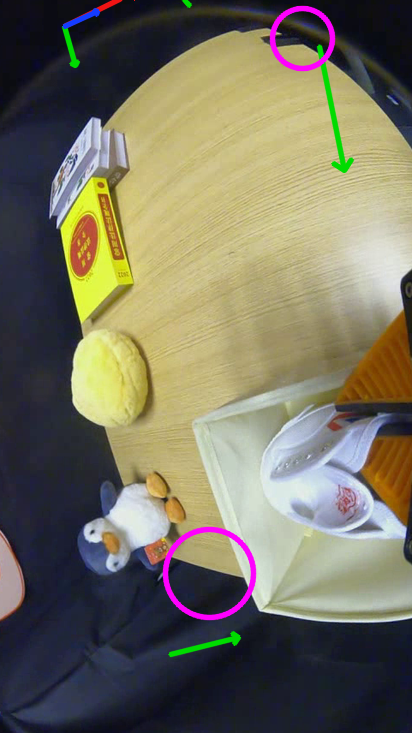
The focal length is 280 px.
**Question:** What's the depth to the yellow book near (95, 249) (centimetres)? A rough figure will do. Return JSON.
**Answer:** {"value_cm": 45}

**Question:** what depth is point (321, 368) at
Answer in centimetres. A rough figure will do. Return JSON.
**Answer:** {"value_cm": 28}

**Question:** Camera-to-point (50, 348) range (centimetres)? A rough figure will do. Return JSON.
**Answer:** {"value_cm": 57}

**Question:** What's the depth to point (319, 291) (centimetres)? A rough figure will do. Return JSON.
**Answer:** {"value_cm": 27}

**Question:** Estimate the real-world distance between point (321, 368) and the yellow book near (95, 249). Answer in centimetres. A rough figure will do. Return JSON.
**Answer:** {"value_cm": 47}

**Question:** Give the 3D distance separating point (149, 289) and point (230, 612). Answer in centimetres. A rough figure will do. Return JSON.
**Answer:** {"value_cm": 88}

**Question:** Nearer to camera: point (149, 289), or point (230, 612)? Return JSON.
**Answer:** {"value": "point (149, 289)"}

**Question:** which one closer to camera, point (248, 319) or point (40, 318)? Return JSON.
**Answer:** {"value": "point (248, 319)"}

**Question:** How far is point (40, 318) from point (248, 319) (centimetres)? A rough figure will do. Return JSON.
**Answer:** {"value_cm": 56}

